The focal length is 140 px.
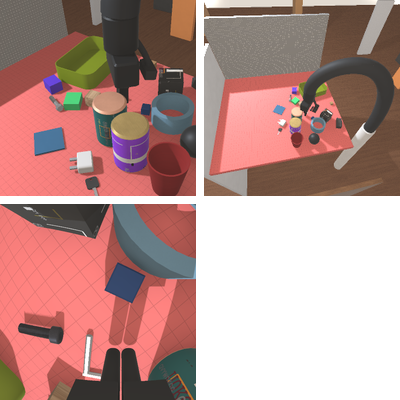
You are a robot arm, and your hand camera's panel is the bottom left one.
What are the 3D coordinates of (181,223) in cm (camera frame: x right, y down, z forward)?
(7.2, -7.2, 9.7)

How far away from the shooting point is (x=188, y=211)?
0.093 m

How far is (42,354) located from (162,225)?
0.170 meters

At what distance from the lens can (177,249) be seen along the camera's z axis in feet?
0.333

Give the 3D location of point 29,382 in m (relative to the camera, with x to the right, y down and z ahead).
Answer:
(-0.093, 0.101, 0.148)

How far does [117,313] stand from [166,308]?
42mm

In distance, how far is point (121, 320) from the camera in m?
0.118

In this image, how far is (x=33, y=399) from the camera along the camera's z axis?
0.507 ft

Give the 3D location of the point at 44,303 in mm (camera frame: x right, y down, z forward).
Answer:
(-51, 1, 127)

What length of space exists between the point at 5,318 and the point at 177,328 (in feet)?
0.592

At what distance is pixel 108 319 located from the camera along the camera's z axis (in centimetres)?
12.0

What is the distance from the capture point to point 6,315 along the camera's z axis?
13.7 cm

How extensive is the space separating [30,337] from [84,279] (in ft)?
0.275

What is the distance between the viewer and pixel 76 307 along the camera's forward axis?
0.122 metres

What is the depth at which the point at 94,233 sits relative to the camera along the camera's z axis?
0.103 meters

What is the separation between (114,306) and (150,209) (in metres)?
0.093

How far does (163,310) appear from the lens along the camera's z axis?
111 millimetres

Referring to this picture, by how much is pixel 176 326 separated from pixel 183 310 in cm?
1.6
